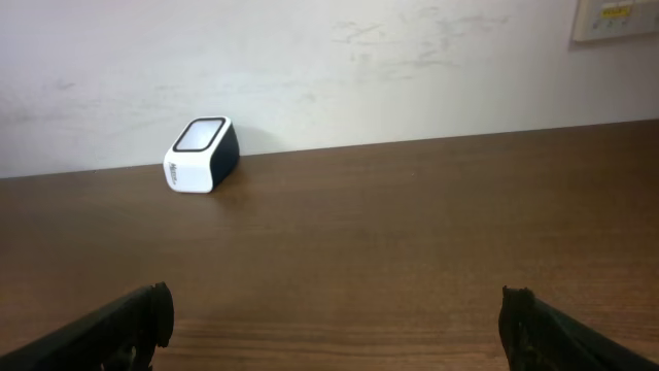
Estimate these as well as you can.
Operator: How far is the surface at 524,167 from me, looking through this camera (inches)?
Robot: 19.0 in
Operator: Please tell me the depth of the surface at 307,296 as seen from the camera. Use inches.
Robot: 12.8 in
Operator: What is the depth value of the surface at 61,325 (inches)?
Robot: 13.1 in
